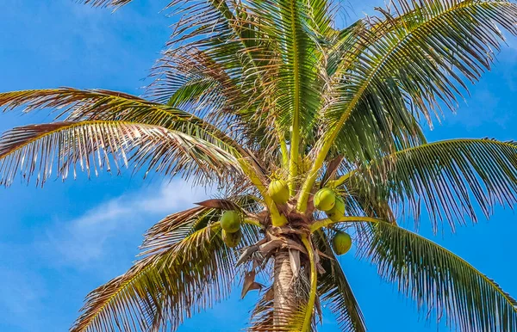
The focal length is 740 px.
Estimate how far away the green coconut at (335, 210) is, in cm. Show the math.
Edges: (342, 198), (329, 218)
Real span ~ 23.2 cm
Span in the image = sqrt((342 - 329)**2 + (218 - 198)**2) = 24 px
Depth = focal length * real span / span in the image = 740 * 23.2 / 24 = 715.3 cm
